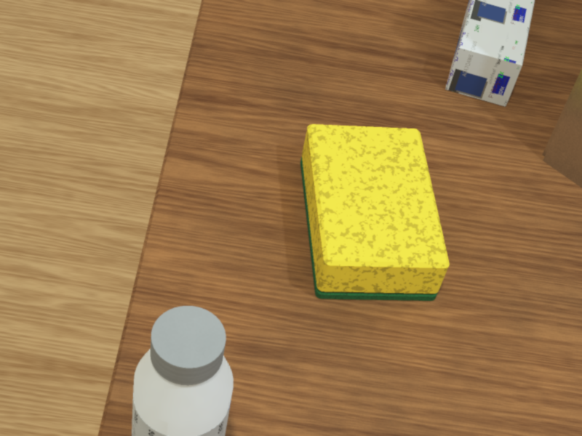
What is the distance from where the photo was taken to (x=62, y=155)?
152.1 centimetres

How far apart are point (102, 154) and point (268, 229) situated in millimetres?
979

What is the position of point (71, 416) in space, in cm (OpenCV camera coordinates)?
(-26.8, 24.3, 124.5)

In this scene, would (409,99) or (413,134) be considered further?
(409,99)

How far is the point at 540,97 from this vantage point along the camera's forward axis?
0.71 m

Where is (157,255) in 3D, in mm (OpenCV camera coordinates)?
(-75, 21, 575)

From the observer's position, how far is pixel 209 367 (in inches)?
16.01

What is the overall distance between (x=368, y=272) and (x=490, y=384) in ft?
0.29

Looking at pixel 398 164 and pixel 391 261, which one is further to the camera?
pixel 398 164

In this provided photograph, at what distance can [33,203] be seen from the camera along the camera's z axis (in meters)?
1.45

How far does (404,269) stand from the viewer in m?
0.55

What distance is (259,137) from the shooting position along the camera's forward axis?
2.122 feet

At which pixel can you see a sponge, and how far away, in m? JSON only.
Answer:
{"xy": [371, 214], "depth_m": 0.572}

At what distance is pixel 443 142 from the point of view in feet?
2.19

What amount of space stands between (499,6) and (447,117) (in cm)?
9.1

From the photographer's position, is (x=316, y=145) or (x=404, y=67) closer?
(x=316, y=145)

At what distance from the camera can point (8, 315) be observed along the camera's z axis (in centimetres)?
132.7

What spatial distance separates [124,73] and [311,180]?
111.8cm
